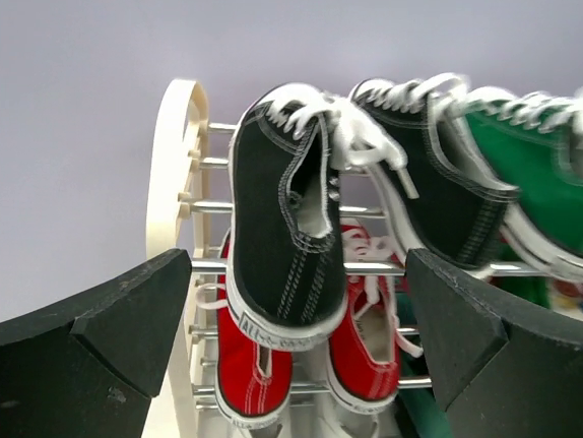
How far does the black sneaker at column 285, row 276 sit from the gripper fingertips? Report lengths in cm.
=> 4.3 cm
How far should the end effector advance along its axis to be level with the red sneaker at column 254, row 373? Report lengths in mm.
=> 11 mm
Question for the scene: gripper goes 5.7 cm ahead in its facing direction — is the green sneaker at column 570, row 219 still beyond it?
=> yes
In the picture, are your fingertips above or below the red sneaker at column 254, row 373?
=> above
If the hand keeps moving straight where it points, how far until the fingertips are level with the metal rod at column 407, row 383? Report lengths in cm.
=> 2.7 cm
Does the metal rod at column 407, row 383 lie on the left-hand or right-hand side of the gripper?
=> right
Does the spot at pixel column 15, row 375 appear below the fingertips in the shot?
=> yes
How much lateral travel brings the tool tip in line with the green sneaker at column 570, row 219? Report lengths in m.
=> right by 0.173 m
